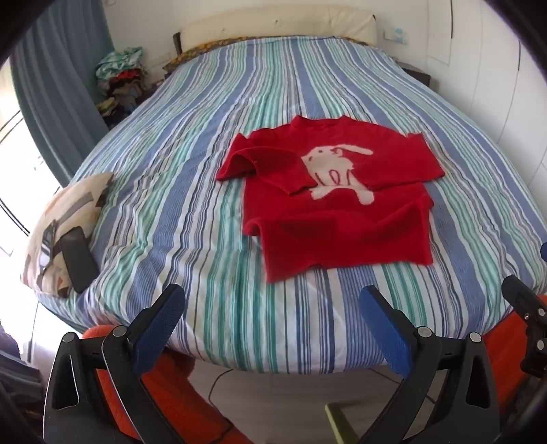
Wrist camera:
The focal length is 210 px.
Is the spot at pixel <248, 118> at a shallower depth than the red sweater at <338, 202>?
no
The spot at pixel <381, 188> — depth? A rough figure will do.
33 centimeters
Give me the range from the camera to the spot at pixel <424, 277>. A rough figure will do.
22 centimeters
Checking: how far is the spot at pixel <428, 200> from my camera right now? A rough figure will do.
28 centimeters
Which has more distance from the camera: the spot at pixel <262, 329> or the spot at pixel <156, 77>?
the spot at pixel <156, 77>
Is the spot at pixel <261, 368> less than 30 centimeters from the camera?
yes
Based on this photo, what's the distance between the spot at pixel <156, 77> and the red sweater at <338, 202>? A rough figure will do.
230 centimeters
